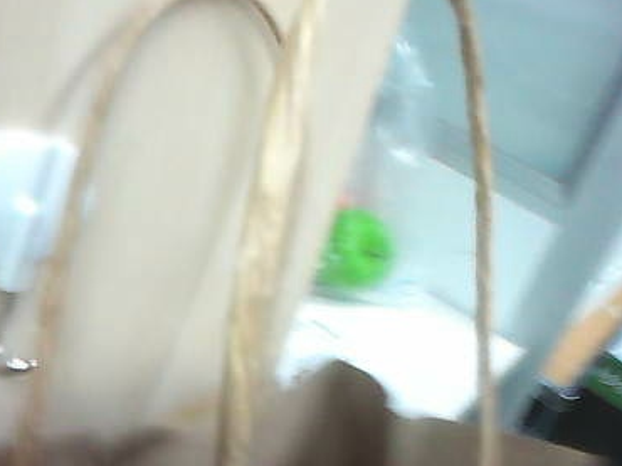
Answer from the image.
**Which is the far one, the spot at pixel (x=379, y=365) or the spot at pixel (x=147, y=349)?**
The spot at pixel (x=379, y=365), I'd say.

